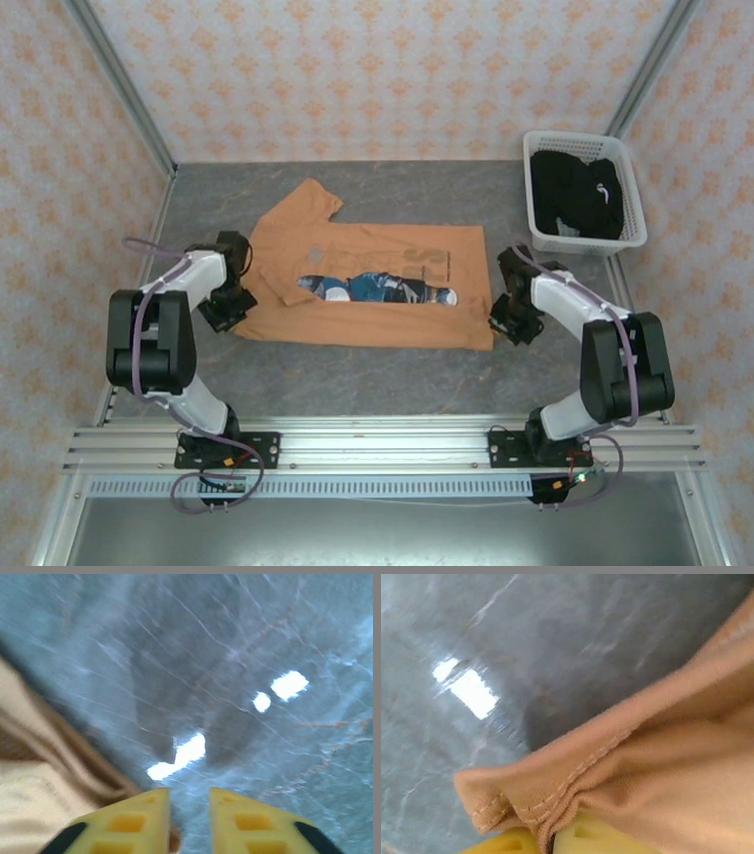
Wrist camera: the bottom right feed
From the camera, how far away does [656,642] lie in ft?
0.307

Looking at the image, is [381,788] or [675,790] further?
[381,788]

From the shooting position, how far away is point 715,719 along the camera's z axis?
0.098 metres

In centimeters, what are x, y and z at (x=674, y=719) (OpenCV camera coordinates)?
(2.5, 0.1, 9.7)

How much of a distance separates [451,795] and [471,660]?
1.66 inches

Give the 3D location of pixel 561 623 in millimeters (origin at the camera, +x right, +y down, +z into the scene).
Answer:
(-1, -21, 95)

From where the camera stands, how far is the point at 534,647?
9.8 cm

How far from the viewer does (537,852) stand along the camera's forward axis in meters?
0.077

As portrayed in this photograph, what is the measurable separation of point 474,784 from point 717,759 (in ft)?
0.201

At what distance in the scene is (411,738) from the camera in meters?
0.113

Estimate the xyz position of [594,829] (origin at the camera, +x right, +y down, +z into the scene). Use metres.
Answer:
(0.005, 0.022, 0.081)

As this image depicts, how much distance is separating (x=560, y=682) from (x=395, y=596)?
4.7 cm

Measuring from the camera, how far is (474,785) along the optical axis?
0.109m

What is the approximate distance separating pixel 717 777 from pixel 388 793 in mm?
93

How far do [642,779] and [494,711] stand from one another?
0.041 metres

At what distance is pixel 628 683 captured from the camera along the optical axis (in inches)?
3.86

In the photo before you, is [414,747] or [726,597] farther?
[414,747]

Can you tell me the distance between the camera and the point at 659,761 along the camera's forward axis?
99 mm

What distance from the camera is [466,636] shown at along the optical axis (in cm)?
9.9
